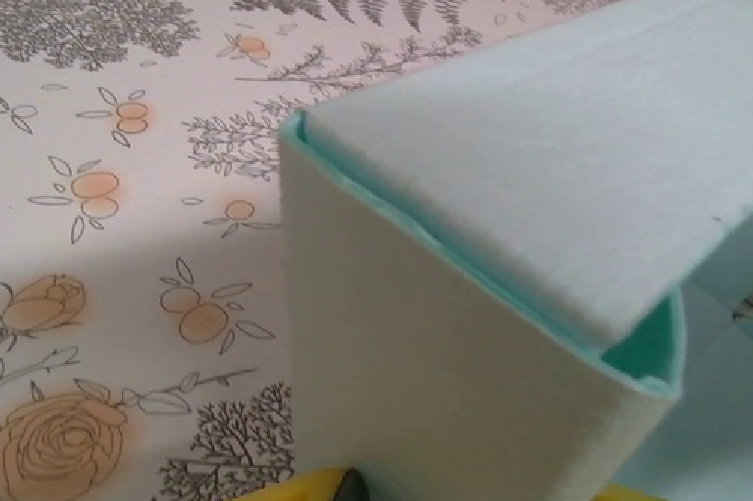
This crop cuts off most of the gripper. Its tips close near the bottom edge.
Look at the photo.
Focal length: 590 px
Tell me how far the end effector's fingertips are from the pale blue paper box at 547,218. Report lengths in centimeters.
6 centimeters in a straight line.
